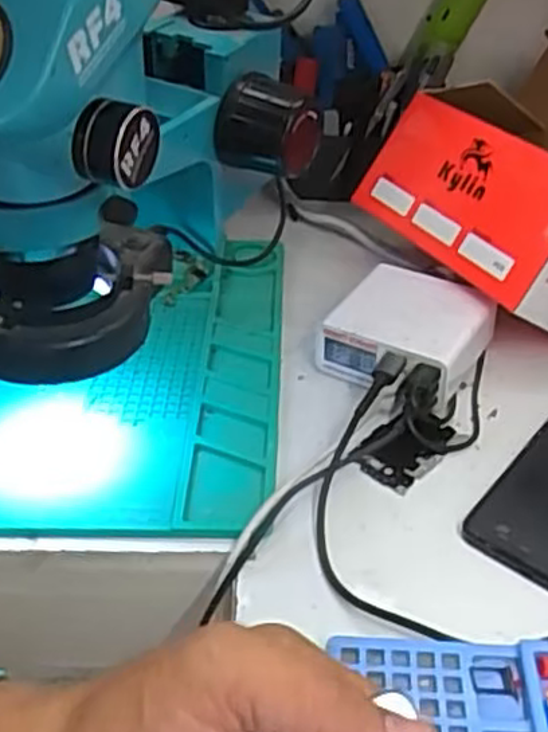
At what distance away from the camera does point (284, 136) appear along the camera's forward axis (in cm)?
42.3

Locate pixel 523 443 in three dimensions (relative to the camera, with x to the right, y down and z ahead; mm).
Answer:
(142, 44, 485)

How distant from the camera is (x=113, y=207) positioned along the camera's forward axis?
35.8cm

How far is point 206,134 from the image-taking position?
42.9cm

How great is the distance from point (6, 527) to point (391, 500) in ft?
0.63

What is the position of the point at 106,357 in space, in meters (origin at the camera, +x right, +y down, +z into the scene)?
(-0.078, -0.005, 0.404)

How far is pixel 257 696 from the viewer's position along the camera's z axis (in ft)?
0.83

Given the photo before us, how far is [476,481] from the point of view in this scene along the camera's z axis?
0.47 m

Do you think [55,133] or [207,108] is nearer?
[55,133]

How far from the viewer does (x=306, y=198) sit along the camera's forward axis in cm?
72.7

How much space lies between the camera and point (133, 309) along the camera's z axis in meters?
0.42

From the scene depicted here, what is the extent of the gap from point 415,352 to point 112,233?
0.18 m

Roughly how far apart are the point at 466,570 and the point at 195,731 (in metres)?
0.20

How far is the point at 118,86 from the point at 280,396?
0.810 feet

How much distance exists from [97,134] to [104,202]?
2.32 inches

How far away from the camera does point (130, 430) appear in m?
0.49

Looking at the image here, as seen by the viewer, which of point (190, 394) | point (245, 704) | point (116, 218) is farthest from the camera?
point (190, 394)

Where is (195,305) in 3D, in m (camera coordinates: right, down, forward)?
(-0.054, -0.043, 0.592)

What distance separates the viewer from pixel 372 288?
1.793ft

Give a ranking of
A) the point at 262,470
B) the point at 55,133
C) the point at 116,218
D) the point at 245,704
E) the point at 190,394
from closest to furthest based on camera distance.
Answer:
the point at 245,704 < the point at 55,133 < the point at 116,218 < the point at 262,470 < the point at 190,394

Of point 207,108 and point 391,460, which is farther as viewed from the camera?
point 391,460

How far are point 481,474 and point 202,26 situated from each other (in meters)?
0.29

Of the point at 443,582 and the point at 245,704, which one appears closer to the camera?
the point at 245,704
